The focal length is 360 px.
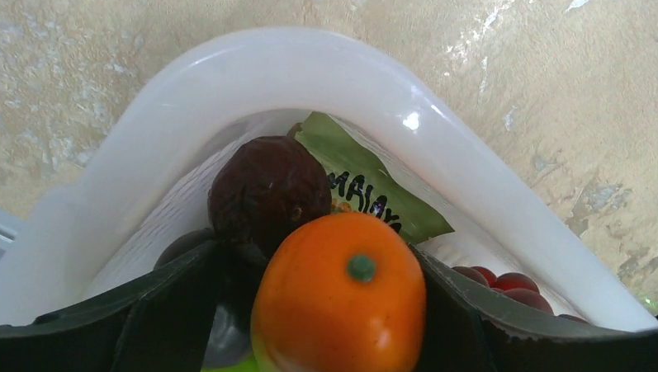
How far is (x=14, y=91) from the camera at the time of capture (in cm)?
15.7

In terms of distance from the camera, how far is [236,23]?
6.00 inches

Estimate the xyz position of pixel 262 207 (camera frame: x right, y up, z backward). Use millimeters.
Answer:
(-24, -8, -127)

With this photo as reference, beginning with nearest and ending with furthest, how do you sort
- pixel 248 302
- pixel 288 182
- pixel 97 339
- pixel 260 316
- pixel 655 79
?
pixel 97 339, pixel 260 316, pixel 288 182, pixel 248 302, pixel 655 79

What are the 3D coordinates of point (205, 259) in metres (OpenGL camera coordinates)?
(-0.043, -0.026, -0.124)

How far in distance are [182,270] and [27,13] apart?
5.06 inches

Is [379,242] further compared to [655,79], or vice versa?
[655,79]

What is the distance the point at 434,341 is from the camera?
101 mm

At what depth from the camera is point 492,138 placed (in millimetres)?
189

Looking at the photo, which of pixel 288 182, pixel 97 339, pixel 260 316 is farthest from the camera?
pixel 288 182

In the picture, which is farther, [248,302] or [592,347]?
[248,302]

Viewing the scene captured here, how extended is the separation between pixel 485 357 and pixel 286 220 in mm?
79

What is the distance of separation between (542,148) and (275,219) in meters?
0.156

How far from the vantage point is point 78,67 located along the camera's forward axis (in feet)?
0.508

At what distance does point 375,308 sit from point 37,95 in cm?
17.3

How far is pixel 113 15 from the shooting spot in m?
0.147

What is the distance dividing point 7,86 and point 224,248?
0.122m

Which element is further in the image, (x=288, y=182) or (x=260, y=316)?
(x=288, y=182)

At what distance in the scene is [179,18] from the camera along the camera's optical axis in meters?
0.149

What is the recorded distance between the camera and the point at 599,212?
0.725 feet

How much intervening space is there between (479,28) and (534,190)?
0.102m

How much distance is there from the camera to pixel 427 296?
0.353 ft

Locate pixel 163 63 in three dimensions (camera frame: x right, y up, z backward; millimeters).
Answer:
(-74, 54, -157)
